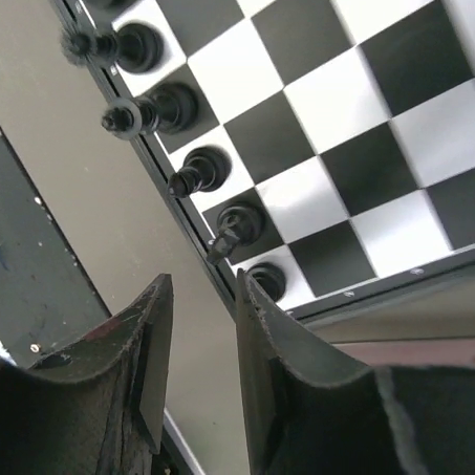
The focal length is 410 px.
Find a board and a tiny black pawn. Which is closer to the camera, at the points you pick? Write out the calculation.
Board: pixel (374, 103), depth ≈ 18.2 cm
Tiny black pawn: pixel (267, 275), depth ≈ 22.0 cm
Compare the depths: 18.2 < 22.0
Closer: board
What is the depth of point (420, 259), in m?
0.20
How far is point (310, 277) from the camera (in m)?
0.22
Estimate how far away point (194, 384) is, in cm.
30.0
